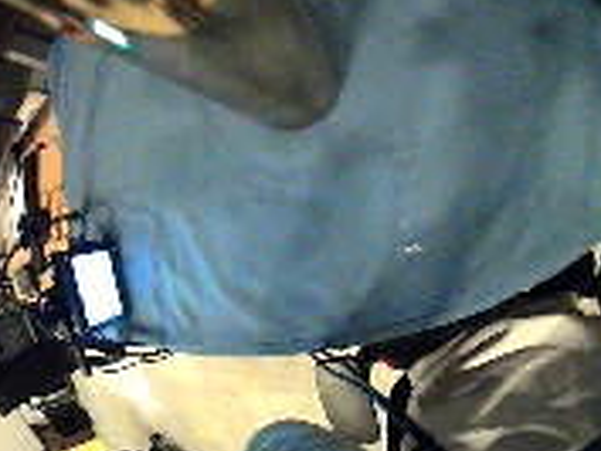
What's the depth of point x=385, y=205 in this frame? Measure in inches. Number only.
9.8

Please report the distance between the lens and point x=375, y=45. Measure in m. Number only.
0.225

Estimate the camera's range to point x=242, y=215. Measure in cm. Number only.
30.3

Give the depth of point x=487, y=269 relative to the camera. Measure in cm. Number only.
22.4

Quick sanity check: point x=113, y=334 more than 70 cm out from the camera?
No

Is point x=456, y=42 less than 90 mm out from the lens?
No

